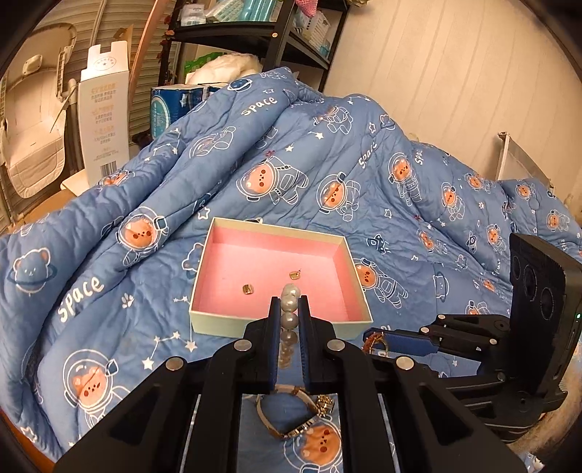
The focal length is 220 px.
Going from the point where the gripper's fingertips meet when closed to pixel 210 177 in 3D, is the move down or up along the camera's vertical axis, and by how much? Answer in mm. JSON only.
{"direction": "up", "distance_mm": 132}

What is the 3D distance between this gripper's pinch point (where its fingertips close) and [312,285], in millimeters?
189

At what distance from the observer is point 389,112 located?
1053mm

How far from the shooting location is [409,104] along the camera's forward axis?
974mm

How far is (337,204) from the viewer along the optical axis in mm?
412

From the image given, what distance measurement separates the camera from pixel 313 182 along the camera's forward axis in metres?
0.378

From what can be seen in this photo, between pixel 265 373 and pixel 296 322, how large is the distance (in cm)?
4.9

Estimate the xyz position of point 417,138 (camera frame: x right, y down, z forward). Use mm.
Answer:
(762, -639, 1065)

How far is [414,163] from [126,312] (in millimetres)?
645

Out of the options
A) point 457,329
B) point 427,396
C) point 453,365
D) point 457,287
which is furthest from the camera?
point 457,287

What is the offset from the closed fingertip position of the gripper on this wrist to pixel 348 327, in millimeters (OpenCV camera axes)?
(65, 58, 101)

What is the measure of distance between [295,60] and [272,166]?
3.448 feet

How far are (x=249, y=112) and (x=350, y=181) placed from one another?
9.00 inches

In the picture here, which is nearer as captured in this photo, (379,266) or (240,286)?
(240,286)

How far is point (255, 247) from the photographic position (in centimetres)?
33.7

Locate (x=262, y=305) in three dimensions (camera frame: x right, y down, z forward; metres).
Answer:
(-0.035, 0.075, 0.272)

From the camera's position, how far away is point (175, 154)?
323 millimetres

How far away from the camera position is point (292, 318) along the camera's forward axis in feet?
0.383

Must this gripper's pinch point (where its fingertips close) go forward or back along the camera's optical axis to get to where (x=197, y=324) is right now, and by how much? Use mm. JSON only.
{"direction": "forward", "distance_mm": 73}

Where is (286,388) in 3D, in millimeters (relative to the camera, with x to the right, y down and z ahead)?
(-4, 143, 190)

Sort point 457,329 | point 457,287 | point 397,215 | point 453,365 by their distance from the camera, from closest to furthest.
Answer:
point 457,329
point 453,365
point 457,287
point 397,215

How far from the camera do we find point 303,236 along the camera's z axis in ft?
1.082

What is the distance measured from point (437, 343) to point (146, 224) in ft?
1.100

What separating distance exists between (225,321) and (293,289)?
109mm

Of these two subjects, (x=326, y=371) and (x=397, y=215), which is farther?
(x=397, y=215)

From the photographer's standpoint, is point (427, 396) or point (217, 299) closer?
point (427, 396)

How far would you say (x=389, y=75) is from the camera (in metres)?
0.913
